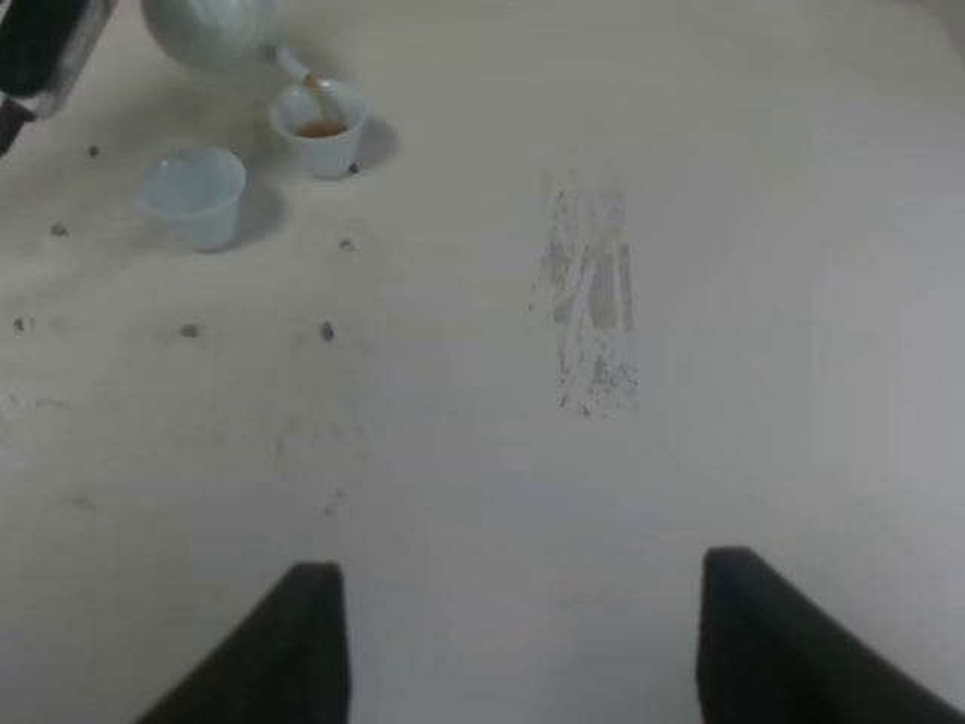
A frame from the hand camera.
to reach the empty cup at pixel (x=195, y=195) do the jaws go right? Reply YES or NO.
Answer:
NO
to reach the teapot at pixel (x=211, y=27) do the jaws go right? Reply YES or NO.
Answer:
NO
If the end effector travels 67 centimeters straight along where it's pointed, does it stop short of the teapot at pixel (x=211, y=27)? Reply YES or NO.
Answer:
NO
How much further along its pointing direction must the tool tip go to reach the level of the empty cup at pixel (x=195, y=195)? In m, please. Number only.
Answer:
0.407
